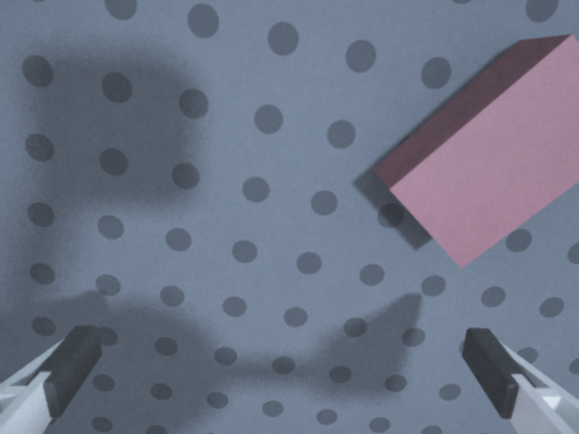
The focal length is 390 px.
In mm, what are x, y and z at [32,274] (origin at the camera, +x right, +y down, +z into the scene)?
(-92, 20, 139)

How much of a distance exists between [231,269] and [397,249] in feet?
0.19

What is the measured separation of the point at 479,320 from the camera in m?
0.15

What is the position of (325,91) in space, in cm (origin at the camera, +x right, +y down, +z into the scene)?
(1.1, -3.8, 11.7)

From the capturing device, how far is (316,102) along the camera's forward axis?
11.8 centimetres

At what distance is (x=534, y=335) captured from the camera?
0.15 meters

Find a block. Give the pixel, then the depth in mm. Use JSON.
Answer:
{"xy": [494, 149], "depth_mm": 101}

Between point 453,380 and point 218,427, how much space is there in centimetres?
9.9

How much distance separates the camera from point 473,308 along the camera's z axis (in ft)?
0.47

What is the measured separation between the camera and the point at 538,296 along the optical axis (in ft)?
0.47

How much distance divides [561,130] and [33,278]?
17.1cm

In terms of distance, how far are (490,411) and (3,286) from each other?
19.6 cm

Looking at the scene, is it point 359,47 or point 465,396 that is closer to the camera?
point 359,47

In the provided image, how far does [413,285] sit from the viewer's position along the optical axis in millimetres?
141

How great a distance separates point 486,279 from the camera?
14.1cm

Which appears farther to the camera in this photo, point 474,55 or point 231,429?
point 231,429

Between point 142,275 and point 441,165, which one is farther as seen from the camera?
point 142,275

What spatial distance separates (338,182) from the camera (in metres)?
0.13
